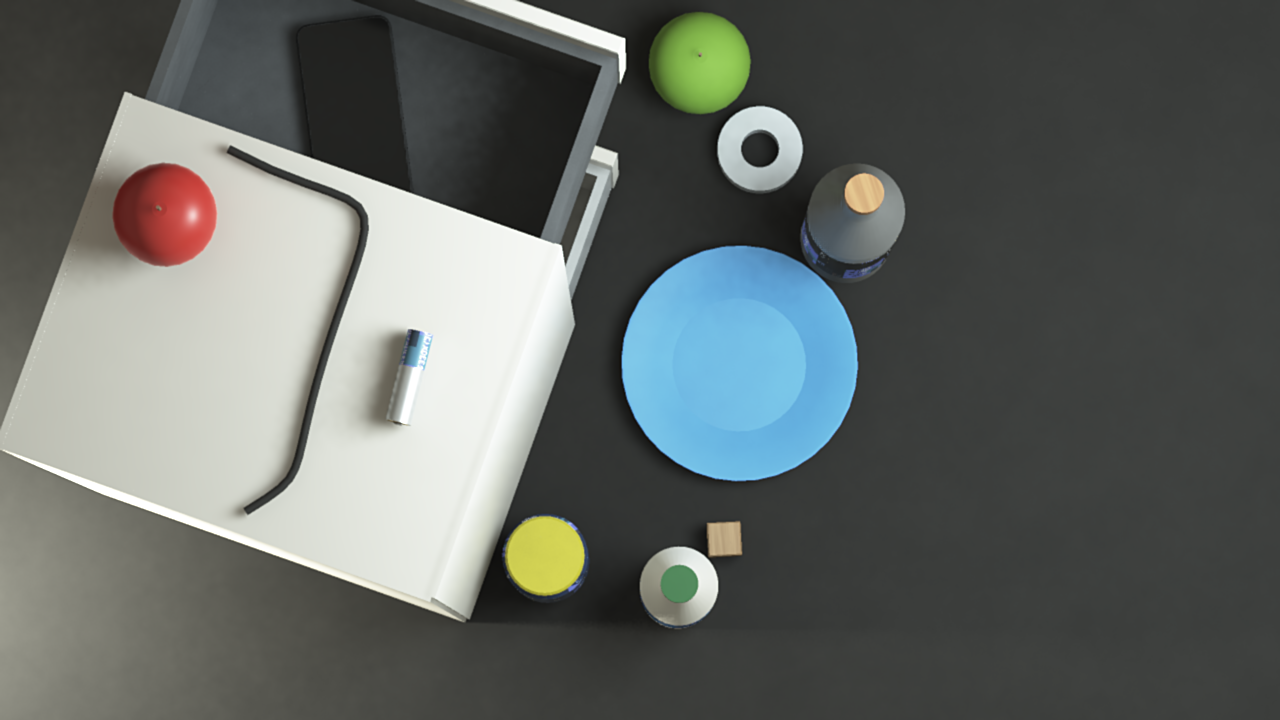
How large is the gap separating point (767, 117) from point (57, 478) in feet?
2.170

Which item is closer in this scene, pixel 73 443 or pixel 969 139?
pixel 73 443

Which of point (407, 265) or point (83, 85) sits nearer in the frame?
point (407, 265)

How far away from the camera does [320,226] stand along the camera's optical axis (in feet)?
9.800

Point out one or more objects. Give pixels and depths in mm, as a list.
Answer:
- bottle (852, 222): 3340 mm
- jar (546, 558): 3435 mm

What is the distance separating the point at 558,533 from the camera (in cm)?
343.7

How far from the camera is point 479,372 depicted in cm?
297.8

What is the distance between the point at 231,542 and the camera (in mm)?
3556

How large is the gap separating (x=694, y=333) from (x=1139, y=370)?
0.371 meters

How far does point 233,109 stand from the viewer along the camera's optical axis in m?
3.138

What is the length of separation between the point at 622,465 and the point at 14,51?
0.616m

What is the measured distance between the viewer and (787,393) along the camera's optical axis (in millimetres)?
3562

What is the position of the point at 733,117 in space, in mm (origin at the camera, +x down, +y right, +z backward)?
(-202, 78, -3567)

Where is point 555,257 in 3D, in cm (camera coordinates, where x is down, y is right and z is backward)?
(-7.1, -5.9, -298.5)

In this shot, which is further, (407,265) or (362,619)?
(362,619)

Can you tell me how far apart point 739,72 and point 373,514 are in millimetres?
706

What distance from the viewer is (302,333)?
2.981m

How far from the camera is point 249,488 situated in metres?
2.972
